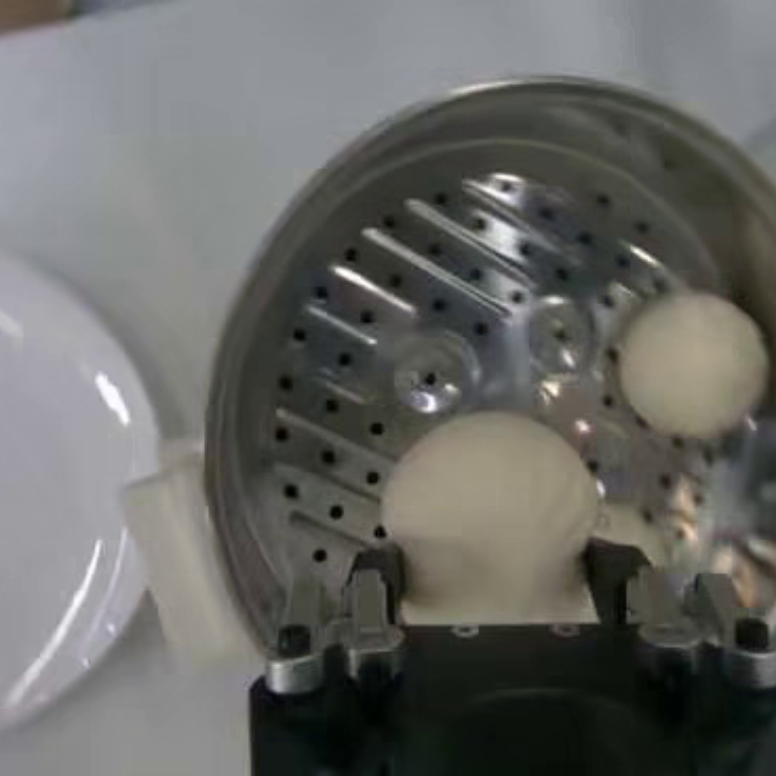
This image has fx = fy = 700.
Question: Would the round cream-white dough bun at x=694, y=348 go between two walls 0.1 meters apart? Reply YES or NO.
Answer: YES

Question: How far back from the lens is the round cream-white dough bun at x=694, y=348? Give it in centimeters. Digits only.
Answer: 34.2

